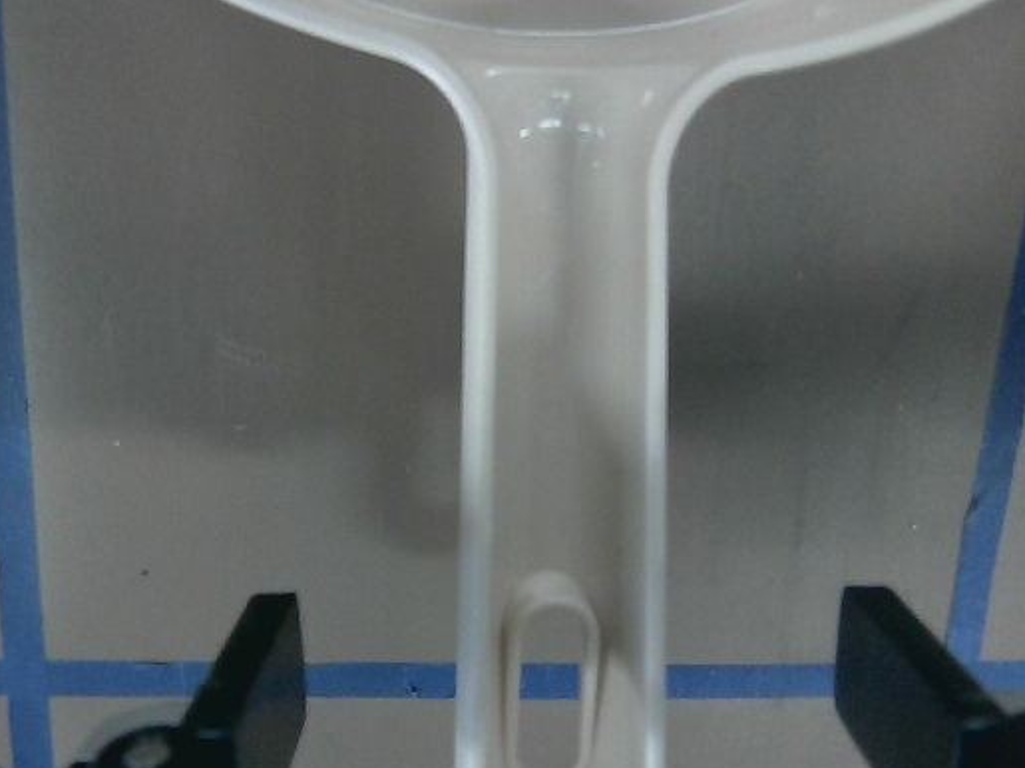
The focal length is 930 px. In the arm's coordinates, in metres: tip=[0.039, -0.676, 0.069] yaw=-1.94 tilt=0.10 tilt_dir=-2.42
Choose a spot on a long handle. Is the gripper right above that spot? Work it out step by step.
Long handle: at (562, 502)
Where the gripper would land: (546, 526)
Gap right in the image ≈ 0.004 m
Gap up in the image ≈ 0.005 m
Image right, in the arm's axes = (cos(yaw), sin(yaw)) = (cos(-1.94), sin(-1.94)) = (-0.361, -0.933)
Image up, in the arm's axes = (-sin(yaw), cos(yaw)) = (0.933, -0.361)
Move = gap right × image right + gap up × image up = 0.004 × (-0.361, -0.933) + 0.005 × (0.933, -0.361) = (0.003, -0.006) m
New position = tip + move = (0.039, -0.676) + (0.003, -0.006) = (0.042, -0.682) m
Length of the move = √(0.003² + (-0.006)²) = 0.007 m
Lined up (within 0.02 m)? 0.007 < 0.02, so yes
